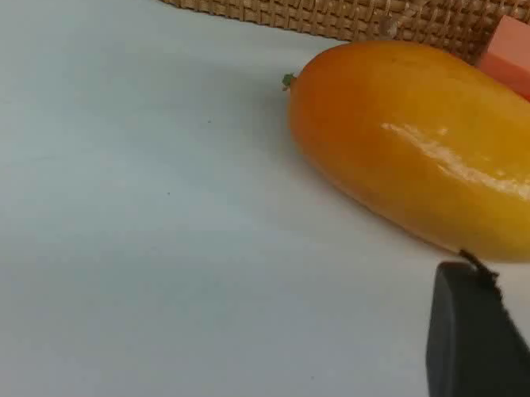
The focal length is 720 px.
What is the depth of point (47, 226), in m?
0.229
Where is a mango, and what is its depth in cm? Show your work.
Position in the image: (447, 151)
Edges: (404, 228), (494, 82)
Size in the image = sqrt((494 - 404)^2 + (228 - 82)^2) = 172 px
Real size: about 6.0 cm
Depth = focal length * real size / size in the image = 720 * 6.0 / 172 = 25.1 cm
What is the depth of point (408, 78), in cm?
23.8
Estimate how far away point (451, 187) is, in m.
0.227
